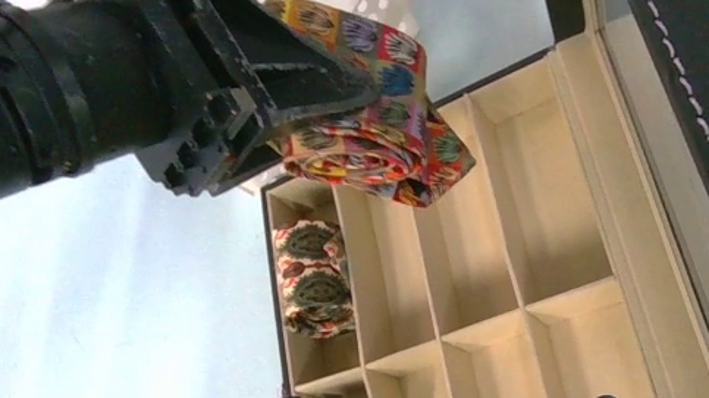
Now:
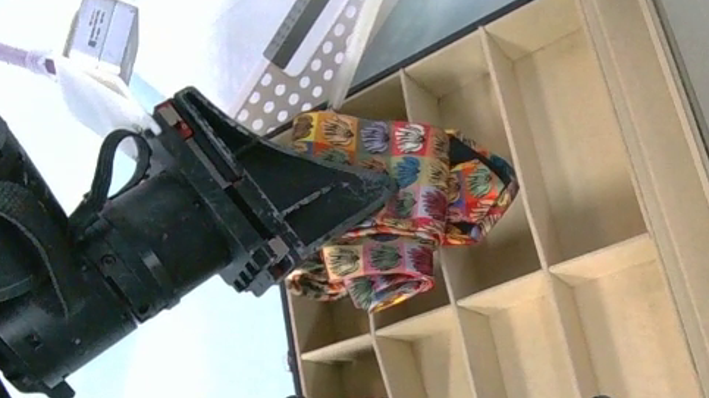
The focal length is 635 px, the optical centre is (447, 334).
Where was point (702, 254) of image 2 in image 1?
[660, 294]
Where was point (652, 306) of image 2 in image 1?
[619, 343]
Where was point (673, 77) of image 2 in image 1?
[632, 140]
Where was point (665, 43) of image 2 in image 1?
[626, 111]
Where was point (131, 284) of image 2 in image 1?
moved
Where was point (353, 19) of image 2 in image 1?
hidden
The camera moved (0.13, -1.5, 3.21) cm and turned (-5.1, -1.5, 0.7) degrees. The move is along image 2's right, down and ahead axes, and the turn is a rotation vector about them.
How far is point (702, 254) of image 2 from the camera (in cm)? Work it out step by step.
Same point in image 1: (660, 294)
Lens distortion: small
Without the rotation = (660, 294) rotated by (5.1, 1.5, -0.7) degrees = (680, 233)
Parallax in x = 680 − 702 = -22 px
Pixels from centre = 680 − 447 = 233 px
Depth = (focal length × move right − pixels from centre × move ahead) / parallax = (635 × 0.13 − 233 × 3.21) / (-22) = (82.55 − 747.93) / (-22) = -665.38 / (-22) = 30.2 cm
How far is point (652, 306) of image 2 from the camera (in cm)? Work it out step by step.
Same point in image 1: (619, 343)
Lens distortion: small
Without the rotation = (619, 343) rotated by (5.1, 1.5, -0.7) degrees = (637, 284)
Parallax in y = 284 − 306 = -22 px
Pixels from centre = 284 − 334 = -50 px
Depth = (focal length × move down − pixels from centre × move ahead) / parallax = (635 × (-1.5) − (-50) × 3.21) / (-22) = (-952.5 − (-160.5)) / (-22) = -792 / (-22) = 36.0 cm
